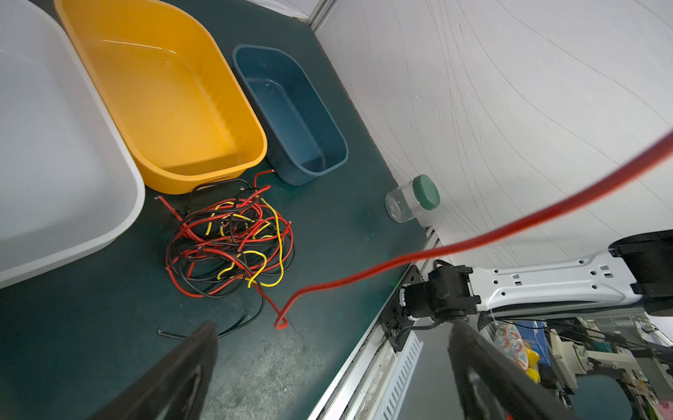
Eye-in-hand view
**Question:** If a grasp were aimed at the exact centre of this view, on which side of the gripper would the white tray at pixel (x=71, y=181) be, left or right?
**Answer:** left

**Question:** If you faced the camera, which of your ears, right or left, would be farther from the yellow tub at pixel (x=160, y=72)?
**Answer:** left

